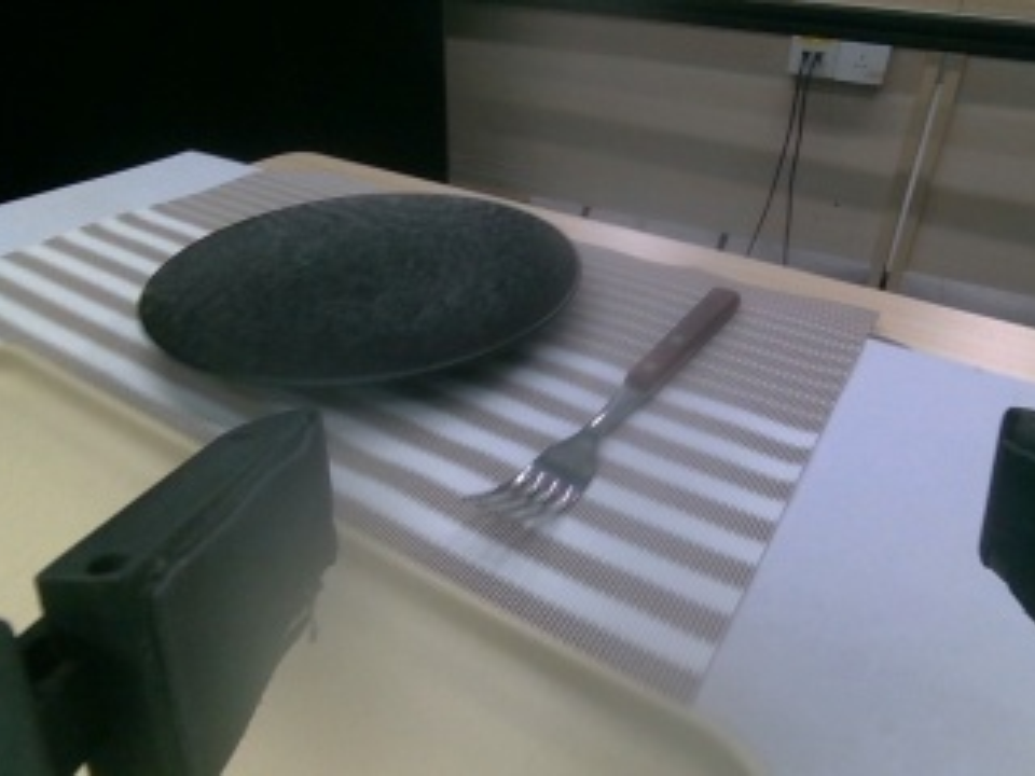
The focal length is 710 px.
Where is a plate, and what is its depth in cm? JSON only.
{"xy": [370, 286], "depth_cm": 36.7}
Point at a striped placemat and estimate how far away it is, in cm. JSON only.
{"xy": [625, 577], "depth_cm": 22.1}
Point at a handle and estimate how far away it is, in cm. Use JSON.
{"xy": [716, 308], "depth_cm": 34.8}
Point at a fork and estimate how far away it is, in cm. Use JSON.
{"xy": [551, 483], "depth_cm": 25.5}
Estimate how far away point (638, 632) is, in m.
0.204
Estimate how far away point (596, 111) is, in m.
1.494
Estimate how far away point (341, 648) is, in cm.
19.5
